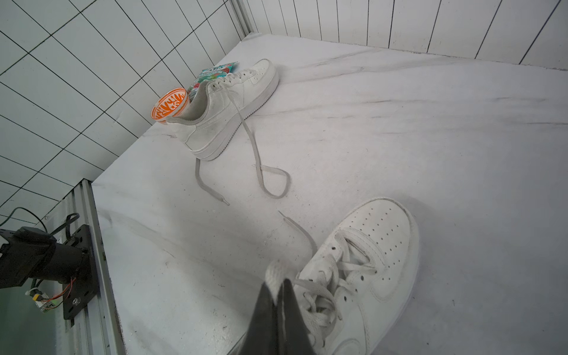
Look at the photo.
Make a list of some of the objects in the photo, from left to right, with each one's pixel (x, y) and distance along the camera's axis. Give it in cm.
- orange and white container: [172, 103]; 56.4 cm
- teal plastic packet: [211, 73]; 61.0 cm

